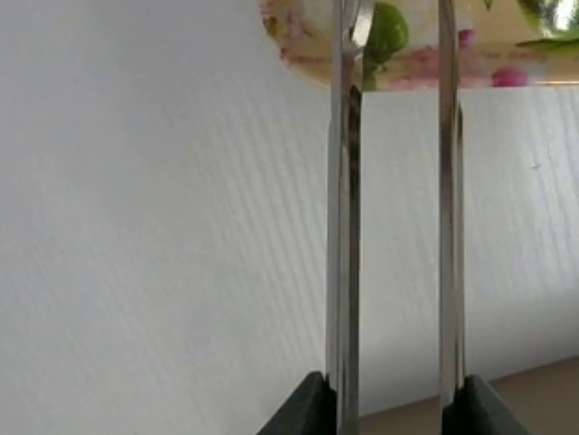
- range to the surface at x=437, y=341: 0.263 m.
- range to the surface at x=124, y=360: 0.302 m.
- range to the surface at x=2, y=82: 0.268 m.
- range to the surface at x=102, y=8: 0.250 m.
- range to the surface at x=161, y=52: 0.251 m.
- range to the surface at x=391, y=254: 0.257 m.
